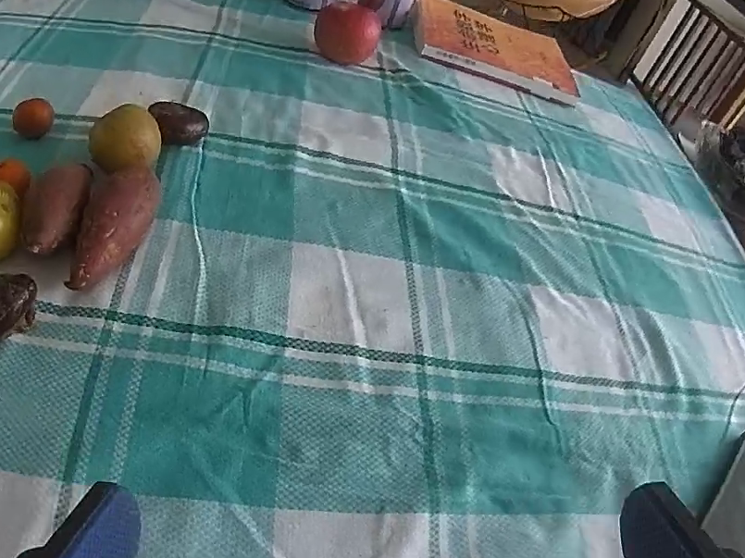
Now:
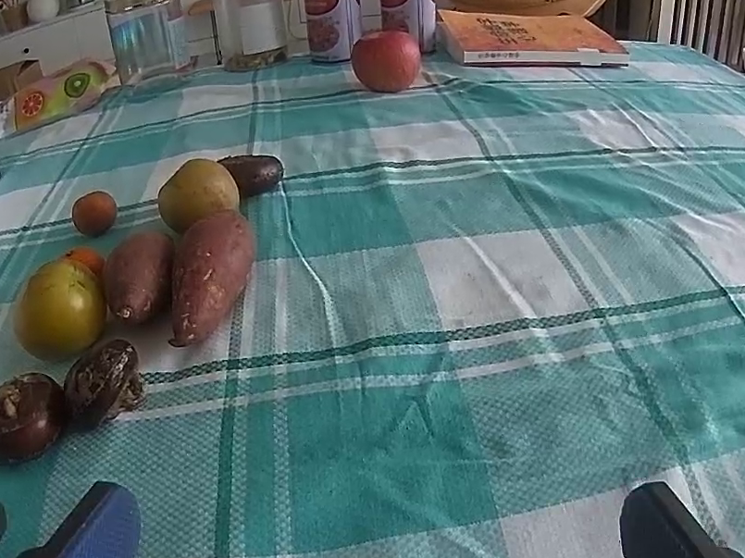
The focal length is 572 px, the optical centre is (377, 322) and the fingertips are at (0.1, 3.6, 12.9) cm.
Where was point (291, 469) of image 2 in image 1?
[134, 423]
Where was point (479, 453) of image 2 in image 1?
[277, 452]
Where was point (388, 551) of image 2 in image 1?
[187, 509]
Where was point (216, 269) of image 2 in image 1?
[118, 228]
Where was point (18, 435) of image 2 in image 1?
out of view
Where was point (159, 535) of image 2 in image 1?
[24, 450]
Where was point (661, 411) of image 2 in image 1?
[434, 463]
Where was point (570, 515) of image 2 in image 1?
[329, 523]
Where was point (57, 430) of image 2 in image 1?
out of view
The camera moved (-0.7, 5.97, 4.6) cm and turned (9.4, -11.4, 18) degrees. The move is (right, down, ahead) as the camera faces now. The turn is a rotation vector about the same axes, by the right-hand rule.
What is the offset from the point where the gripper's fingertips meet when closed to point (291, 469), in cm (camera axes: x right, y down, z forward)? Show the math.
In image 1: (134, 423)
Lens distortion: too large to triangulate
Depth ≈ 21.0 cm
Right of the camera ≈ -3.2 cm
Down from the camera ≈ 5.6 cm
From the fingertips = (right, down, depth) - fingertips = (-3.2, 5.6, 21.0) - (0.1, 3.6, 12.9) = (-3.3, 2.0, 8.1) cm
Between the fingers? no
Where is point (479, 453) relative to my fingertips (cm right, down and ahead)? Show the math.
In image 1: (277, 452)
Lens distortion: small
With the camera's turn undone = (277, 452) rotated by (-9.4, 11.4, -18) degrees = (450, 561)
Shift in y = 561 - 453 = 108 px
Pixels from centre = 561 - 322 = 239 px
Depth = (focal length · move down - pixels from centre · move ahead) / shift = (572 · 5.97 - 239 · 4.6) / 108 = (3414.84 - 1099.4) / 108 = 2315.44 / 108 = 21.4 cm
Right of the camera ≈ 4.0 cm
Down from the camera ≈ 5.1 cm
From the fingertips = (right, down, depth) - fingertips = (4.0, 5.1, 21.4) - (0.1, 3.6, 12.9) = (3.9, 1.5, 8.5) cm
Between the fingers? no
